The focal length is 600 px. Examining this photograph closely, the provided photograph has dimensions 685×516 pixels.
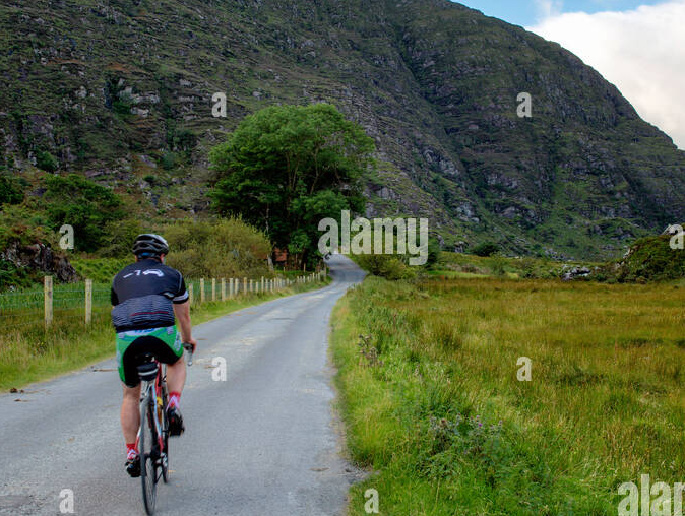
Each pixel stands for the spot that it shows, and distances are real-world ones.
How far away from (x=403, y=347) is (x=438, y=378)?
308 centimetres

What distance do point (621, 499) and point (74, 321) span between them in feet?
53.6

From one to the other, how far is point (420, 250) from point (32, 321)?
59.8 m

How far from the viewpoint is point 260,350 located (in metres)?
16.0

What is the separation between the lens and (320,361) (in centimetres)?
1469

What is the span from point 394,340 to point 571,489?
329 inches

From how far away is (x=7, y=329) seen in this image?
15.5 metres

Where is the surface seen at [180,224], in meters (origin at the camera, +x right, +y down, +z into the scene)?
(-11.50, -2.28, 43.48)

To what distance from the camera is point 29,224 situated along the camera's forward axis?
39342mm

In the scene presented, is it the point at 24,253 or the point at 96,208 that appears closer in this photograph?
the point at 24,253

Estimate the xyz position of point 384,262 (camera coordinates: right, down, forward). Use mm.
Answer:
(4756, 599, 65258)

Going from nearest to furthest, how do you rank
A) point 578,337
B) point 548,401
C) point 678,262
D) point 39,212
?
point 548,401, point 578,337, point 678,262, point 39,212

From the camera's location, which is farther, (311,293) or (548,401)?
(311,293)

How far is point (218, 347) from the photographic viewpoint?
1643 cm

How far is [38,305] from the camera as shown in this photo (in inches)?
718

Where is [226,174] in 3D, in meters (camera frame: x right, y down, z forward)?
(-12.10, -8.71, 63.96)

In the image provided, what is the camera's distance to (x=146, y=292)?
572cm

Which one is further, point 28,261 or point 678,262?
point 678,262

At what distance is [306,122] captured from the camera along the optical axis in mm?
60590

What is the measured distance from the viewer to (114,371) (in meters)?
13.0

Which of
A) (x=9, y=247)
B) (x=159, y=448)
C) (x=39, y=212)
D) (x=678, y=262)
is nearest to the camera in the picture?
(x=159, y=448)

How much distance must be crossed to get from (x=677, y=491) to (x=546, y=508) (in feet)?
6.38

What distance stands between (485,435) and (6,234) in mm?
33123
